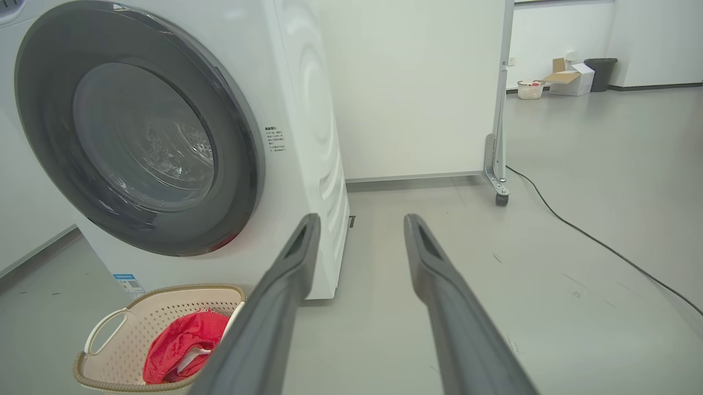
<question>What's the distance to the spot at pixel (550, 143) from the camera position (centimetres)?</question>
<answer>142.0 cm.</answer>
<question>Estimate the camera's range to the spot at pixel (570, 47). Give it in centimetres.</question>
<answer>234.4 cm.</answer>
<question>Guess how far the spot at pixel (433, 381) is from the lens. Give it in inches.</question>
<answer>18.9 in.</answer>
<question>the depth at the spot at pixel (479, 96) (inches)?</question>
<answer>36.4 in.</answer>
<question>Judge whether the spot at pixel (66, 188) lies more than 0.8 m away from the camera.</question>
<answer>No.</answer>
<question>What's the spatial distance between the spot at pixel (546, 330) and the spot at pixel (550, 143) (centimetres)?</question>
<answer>124.6 cm.</answer>
